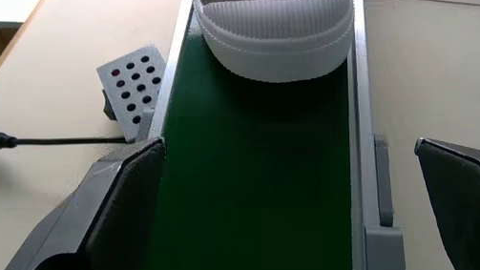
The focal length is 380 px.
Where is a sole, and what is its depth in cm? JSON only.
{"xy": [290, 38], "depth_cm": 14.0}
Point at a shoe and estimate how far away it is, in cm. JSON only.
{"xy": [273, 2], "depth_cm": 14.0}
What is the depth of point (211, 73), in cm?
17.0
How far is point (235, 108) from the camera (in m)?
0.159
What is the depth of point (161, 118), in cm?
16.1
